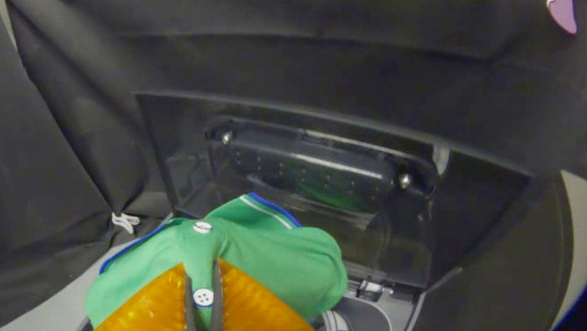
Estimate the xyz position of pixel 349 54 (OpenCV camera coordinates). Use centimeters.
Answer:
(11.1, -21.6, 46.8)

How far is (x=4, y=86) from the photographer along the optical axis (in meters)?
0.502

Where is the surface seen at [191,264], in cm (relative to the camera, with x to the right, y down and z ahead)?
(-4.5, 5.4, 12.1)

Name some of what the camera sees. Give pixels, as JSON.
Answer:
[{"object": "green garment", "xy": [279, 253]}]

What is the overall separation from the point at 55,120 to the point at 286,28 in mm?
831

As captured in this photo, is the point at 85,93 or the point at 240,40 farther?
the point at 85,93

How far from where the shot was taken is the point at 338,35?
17.47 inches

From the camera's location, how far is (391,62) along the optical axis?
0.461 metres

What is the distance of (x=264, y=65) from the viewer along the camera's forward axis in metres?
0.523

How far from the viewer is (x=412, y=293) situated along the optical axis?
29.8 cm

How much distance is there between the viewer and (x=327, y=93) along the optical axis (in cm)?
53.9

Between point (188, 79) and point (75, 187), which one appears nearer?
point (188, 79)

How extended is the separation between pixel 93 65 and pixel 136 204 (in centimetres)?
75.4

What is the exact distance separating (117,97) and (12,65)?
16.22 inches

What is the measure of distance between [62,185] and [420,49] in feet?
3.973

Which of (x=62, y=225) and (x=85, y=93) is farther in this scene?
(x=62, y=225)

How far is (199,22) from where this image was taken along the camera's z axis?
465mm

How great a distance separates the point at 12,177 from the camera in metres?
0.638
